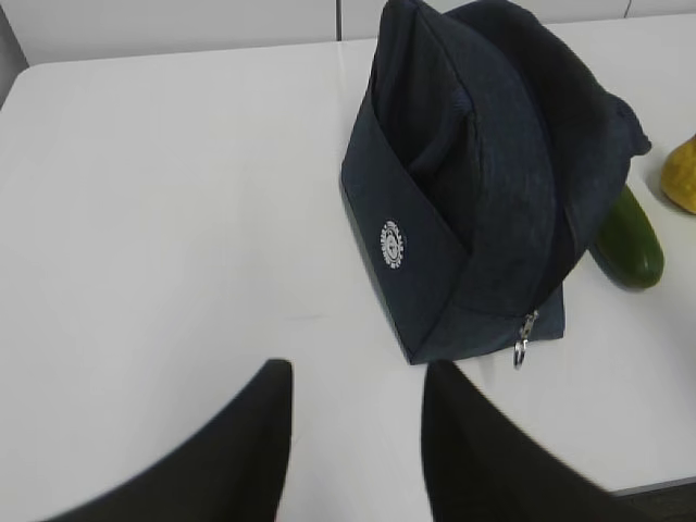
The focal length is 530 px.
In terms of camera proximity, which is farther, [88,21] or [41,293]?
[88,21]

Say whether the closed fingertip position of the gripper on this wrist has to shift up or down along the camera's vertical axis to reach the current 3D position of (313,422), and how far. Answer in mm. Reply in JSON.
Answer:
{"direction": "down", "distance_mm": 87}

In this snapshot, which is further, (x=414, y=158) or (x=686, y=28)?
(x=686, y=28)

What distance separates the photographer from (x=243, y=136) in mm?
557

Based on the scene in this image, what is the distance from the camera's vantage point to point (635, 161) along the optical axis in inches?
20.88

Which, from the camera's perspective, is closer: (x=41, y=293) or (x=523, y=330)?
(x=523, y=330)

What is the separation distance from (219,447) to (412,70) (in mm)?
311

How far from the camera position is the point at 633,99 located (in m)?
0.599

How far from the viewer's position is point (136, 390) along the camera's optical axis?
0.371 meters

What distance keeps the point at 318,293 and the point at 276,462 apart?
0.327 m

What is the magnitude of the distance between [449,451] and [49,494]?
1.068 ft

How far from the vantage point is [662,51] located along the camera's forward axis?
66.8cm

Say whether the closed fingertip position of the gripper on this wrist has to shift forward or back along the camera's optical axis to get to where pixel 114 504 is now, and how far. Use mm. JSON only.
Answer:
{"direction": "back", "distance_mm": 57}

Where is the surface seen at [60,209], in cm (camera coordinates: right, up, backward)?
(-26.0, 3.0, -48.7)

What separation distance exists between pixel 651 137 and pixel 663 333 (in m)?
0.245

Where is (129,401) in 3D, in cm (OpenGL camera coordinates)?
(-14.8, -10.8, -36.6)

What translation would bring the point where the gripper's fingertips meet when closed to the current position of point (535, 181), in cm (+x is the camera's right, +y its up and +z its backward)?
(9.2, 6.3, -15.0)

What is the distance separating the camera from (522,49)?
1.069 feet

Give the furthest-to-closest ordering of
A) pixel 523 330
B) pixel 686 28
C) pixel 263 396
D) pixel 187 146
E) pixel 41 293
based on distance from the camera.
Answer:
1. pixel 686 28
2. pixel 187 146
3. pixel 41 293
4. pixel 523 330
5. pixel 263 396

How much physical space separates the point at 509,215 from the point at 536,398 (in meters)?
0.162

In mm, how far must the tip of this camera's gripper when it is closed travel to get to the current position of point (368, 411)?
254

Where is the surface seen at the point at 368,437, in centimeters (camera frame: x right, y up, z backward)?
(1.3, -12.7, -34.9)

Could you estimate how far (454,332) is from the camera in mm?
331

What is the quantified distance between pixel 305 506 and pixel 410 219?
0.188m

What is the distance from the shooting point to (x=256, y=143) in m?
0.551

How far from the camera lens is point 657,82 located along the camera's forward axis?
0.622 m

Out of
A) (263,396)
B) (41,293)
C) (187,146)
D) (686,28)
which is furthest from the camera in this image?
(686,28)
